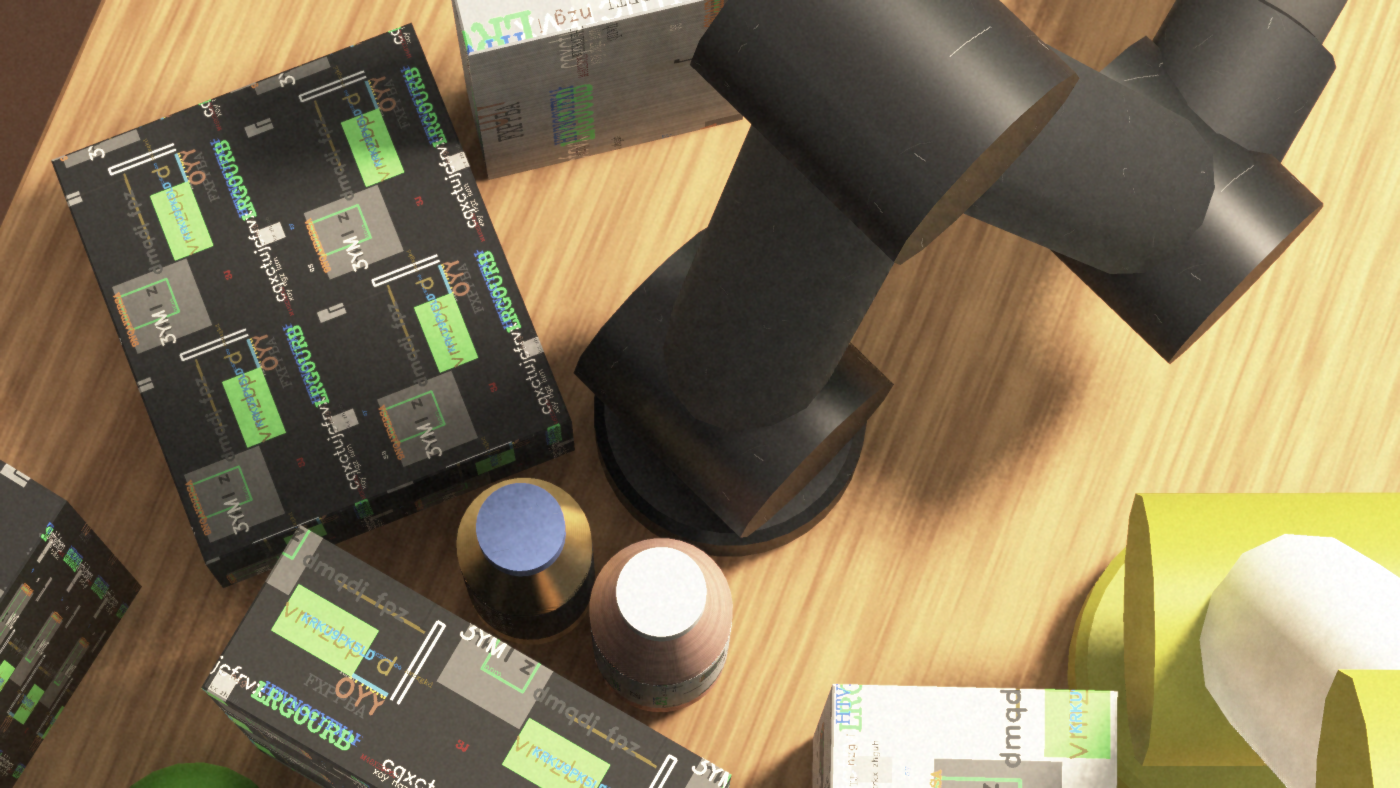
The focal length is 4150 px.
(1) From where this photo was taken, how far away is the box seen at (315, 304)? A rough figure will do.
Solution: ~1.5 meters
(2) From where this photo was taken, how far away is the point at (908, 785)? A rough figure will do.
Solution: ~1.3 meters
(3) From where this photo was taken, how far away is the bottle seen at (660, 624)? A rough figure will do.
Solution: ~1.4 meters
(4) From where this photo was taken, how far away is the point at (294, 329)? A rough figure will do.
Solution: ~1.5 meters
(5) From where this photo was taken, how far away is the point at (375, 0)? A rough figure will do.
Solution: ~1.6 meters
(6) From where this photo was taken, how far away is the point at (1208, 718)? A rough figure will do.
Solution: ~1.3 meters
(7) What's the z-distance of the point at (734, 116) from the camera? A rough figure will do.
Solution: ~1.5 meters
